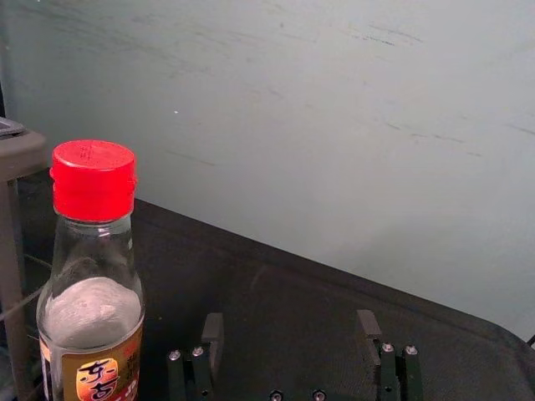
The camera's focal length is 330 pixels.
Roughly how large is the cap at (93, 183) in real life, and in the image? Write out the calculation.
True size ≈ 3.4 cm
Edges: (93, 140), (93, 221)
Size in the image = 221 - 140 = 81 px
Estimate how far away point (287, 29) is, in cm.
57.3
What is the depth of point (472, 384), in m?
0.298
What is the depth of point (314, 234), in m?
0.725
